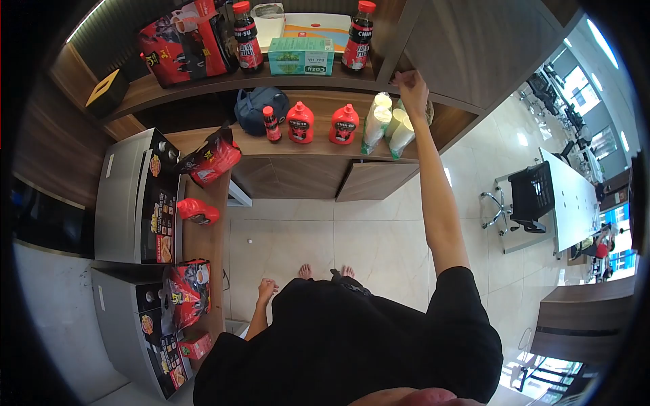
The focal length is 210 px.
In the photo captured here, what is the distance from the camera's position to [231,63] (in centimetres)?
39.4

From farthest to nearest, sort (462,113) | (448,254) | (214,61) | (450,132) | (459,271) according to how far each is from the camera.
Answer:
(450,132) → (462,113) → (214,61) → (448,254) → (459,271)

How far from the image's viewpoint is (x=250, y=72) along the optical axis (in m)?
0.429

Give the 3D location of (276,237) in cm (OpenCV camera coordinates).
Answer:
(-39.1, 26.8, 151.5)

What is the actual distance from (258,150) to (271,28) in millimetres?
529

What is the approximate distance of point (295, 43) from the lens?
36.5 centimetres

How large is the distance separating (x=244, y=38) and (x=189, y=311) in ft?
2.631

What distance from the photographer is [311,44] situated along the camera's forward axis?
1.206ft

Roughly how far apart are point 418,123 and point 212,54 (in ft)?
1.653

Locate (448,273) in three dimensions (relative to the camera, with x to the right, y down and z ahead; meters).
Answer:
(0.185, 0.110, 0.268)

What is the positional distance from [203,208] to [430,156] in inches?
27.76

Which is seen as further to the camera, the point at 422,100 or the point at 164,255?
the point at 164,255

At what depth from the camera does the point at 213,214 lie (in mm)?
700

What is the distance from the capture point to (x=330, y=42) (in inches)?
14.76

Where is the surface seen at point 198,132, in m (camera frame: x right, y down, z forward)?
(-0.583, -0.311, 0.765)

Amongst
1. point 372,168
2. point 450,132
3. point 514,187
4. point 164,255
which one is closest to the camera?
point 164,255

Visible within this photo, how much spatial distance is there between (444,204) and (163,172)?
2.812 ft

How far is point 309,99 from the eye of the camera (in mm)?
891

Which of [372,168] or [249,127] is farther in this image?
[372,168]

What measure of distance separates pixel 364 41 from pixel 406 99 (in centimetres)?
16.6

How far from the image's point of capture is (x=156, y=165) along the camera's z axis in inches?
20.53

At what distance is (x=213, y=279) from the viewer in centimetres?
68.8

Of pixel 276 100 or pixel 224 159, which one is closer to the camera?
pixel 224 159
